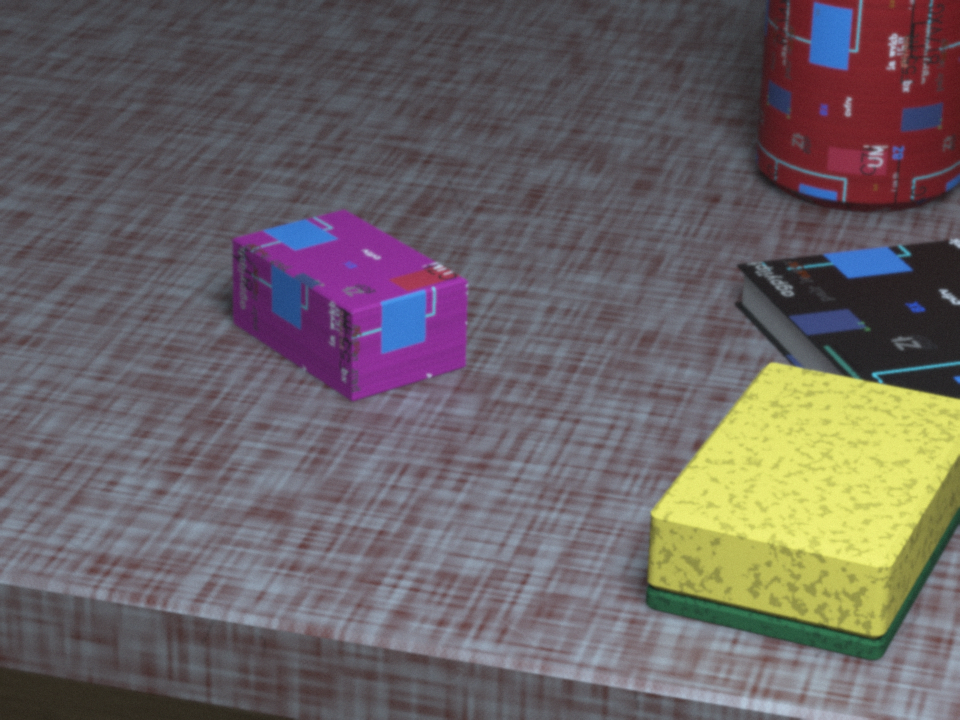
Under 18 inches from the camera, the box at (349, 304)?
Answer:
No.
When you look at this photo, can you tell me which of the two, the sponge at (811, 512) or pixel (758, 29), is positioned farther away from the camera that took it?
Answer:
Pixel (758, 29).
Tell me which of pixel (23, 705) and pixel (710, 409) sits nearer to the lens.
Answer:
Pixel (710, 409).
Pixel (897, 693): less than 60 inches from camera?
Answer:
Yes.
Estimate the distance from the camera to pixel (186, 487). In inches, please. Round it. Write numbers in words.
Answer:
Thirty-two inches.
How far would I have to move to get from the sponge at (811, 512) to pixel (758, 29) in a straight line, in inches? Round it. Write numbers in words.
Answer:
Eighteen inches.
